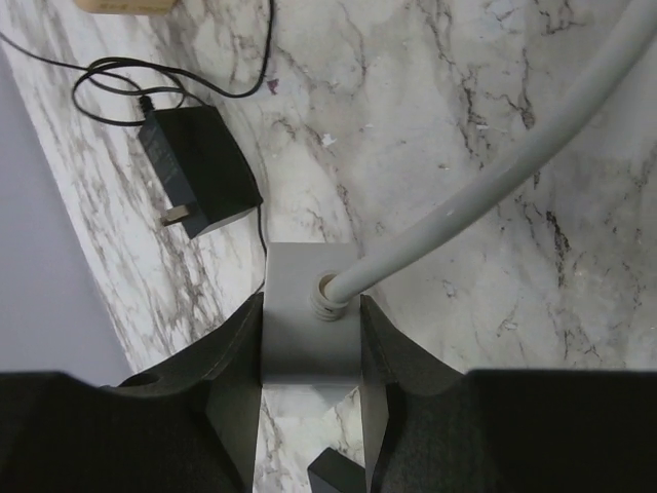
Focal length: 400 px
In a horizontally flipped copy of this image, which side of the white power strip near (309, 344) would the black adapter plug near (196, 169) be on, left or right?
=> right
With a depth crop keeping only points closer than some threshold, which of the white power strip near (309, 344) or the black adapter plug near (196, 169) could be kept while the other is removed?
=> the white power strip
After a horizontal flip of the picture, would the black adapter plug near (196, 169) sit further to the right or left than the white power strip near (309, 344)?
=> right
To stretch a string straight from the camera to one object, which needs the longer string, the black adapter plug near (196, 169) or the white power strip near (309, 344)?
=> the black adapter plug
